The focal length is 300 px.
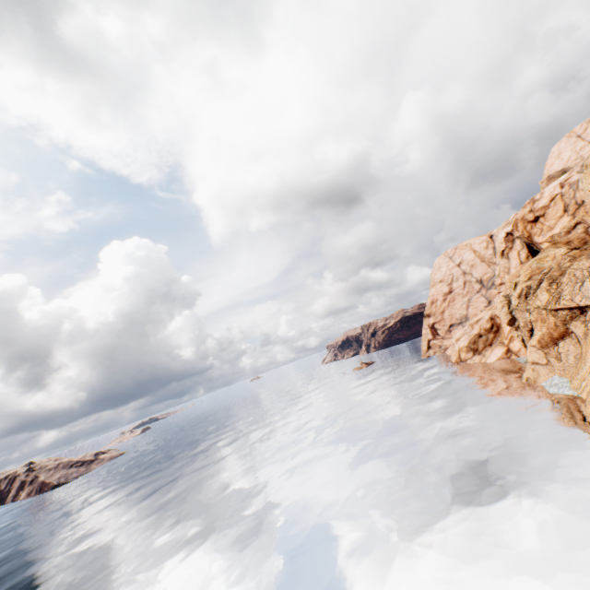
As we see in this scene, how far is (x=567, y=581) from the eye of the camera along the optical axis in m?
13.9

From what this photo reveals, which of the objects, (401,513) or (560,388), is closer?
(401,513)

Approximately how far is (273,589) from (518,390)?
35566 mm

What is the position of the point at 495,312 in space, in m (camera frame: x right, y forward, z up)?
(40.08, 58.97, -3.41)

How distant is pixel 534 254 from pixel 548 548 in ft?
192

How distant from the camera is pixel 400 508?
923 inches

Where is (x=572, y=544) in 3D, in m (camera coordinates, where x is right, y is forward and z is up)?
(14.61, 15.51, -13.11)

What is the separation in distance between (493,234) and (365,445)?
69057 millimetres

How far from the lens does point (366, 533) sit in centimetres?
2208

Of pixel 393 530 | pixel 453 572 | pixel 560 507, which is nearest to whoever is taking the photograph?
pixel 453 572

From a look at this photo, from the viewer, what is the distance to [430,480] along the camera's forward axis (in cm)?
2566

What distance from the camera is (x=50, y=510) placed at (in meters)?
68.7

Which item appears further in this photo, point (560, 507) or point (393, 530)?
point (393, 530)

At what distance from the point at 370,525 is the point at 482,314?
58255mm

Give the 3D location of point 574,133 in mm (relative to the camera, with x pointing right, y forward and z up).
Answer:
(64672, 68188, 37397)

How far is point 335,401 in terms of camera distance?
70.9 metres

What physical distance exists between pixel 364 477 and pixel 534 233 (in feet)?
179

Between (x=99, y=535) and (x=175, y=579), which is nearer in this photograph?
(x=175, y=579)

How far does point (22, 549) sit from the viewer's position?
47875 mm

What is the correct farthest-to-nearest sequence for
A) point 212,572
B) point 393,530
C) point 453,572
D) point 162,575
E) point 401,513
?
point 162,575, point 212,572, point 401,513, point 393,530, point 453,572

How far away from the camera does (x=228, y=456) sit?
57.4 meters

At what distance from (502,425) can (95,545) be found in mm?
52082

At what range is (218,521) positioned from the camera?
32.6 metres
